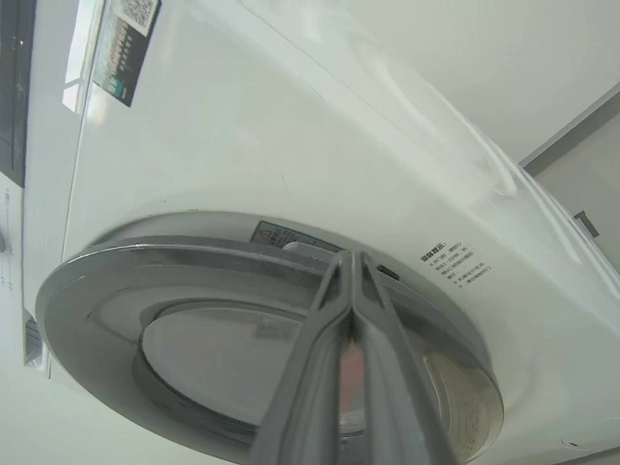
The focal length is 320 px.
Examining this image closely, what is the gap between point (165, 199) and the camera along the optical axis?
20.1 cm

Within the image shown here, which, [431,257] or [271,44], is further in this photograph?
[431,257]

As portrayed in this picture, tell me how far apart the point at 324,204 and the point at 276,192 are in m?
0.028

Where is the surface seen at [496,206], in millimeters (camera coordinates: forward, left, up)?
(194, -120, 17)

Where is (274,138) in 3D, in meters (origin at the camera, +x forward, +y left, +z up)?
(0.162, 0.018, 0.047)

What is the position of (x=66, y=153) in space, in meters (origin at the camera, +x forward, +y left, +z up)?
(0.193, 0.142, 0.046)

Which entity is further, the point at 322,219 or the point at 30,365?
the point at 30,365

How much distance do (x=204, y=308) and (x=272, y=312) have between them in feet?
0.191

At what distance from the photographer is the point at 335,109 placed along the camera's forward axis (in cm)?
14.9

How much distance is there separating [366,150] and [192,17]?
0.093 m

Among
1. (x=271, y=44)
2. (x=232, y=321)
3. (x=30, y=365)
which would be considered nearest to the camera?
(x=271, y=44)

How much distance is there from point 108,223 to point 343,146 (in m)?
0.170

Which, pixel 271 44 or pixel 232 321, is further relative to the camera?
pixel 232 321

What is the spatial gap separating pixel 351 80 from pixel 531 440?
42.2cm

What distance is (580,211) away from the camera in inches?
20.96

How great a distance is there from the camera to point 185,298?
0.795ft

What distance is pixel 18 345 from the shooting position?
16.04 inches

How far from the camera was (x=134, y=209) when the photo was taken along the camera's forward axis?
0.211 metres

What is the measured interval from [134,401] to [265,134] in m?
0.340

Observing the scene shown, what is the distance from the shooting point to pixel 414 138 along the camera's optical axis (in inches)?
6.96

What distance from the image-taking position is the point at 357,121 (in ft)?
0.504

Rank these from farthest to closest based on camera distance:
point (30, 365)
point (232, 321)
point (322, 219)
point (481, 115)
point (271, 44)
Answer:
point (481, 115)
point (30, 365)
point (232, 321)
point (322, 219)
point (271, 44)

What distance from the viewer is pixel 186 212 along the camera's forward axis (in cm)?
20.5
